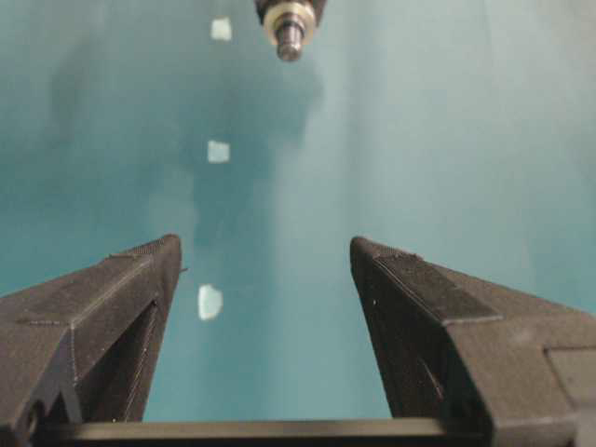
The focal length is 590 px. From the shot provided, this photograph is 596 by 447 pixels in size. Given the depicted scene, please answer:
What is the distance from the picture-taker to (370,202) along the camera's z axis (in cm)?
35.1

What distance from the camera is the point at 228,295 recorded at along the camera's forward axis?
0.318 m

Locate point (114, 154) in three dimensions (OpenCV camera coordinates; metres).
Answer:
(-0.100, -0.038, 0.342)

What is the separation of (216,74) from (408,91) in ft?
0.406

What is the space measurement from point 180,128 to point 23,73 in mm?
101

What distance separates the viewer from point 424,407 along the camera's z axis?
10.8 cm

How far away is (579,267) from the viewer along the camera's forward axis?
350 mm

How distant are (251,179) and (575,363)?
28.1 centimetres

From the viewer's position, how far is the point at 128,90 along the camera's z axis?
1.176 ft

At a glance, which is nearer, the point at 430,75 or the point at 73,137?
the point at 73,137

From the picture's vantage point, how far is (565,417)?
6.7cm

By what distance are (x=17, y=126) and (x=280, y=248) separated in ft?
0.551

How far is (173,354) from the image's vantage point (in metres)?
0.302

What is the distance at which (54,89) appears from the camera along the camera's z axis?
1.158 ft

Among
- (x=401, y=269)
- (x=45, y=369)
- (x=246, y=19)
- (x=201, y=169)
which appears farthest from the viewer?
(x=246, y=19)

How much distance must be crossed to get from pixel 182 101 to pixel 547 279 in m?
0.240

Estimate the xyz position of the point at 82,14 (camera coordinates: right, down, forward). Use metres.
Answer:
(-0.130, -0.130, 0.374)

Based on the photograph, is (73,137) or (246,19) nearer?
(73,137)

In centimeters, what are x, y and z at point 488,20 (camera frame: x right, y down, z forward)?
(14.2, -14.1, 41.6)

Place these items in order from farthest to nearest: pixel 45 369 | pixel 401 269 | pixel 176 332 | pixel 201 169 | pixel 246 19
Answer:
pixel 246 19 > pixel 201 169 > pixel 176 332 > pixel 401 269 > pixel 45 369

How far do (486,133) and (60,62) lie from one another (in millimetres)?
270

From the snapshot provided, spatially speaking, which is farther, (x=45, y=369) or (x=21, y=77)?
(x=21, y=77)

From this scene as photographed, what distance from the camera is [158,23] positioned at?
1.240 ft
